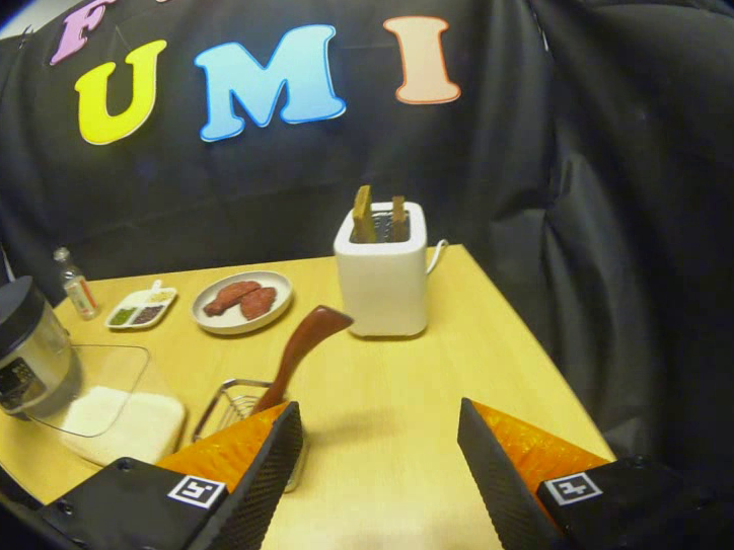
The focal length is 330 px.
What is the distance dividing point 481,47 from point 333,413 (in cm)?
95.9

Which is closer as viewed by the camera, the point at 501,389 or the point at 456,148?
the point at 501,389

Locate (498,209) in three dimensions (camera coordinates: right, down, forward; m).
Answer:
(0.350, -0.200, 0.804)

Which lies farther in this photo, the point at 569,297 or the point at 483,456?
the point at 569,297

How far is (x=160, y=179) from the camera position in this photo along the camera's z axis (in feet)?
2.244

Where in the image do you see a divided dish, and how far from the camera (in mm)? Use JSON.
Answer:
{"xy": [140, 310], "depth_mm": 578}

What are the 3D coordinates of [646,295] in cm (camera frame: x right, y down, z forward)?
(62.3, 5.1, 52.6)

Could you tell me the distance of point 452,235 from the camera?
845mm

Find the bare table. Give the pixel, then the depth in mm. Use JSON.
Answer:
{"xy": [395, 470], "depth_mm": 266}

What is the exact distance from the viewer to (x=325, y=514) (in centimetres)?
22.2

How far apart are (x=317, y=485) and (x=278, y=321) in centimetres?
33.6

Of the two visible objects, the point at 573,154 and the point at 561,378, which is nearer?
the point at 561,378

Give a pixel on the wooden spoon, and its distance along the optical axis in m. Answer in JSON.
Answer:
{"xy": [299, 348], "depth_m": 0.252}

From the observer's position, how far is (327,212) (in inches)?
30.50

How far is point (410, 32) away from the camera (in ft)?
1.917

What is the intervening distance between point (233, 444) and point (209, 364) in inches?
16.04

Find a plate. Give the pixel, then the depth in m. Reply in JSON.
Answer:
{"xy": [243, 301], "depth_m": 0.585}

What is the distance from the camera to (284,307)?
0.555 metres

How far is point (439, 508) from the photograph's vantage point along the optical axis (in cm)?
21.7

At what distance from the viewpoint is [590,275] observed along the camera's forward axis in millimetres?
667

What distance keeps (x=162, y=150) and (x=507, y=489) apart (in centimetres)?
91.8

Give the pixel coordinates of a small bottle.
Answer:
(77, 283)

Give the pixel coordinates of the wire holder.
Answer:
(233,404)
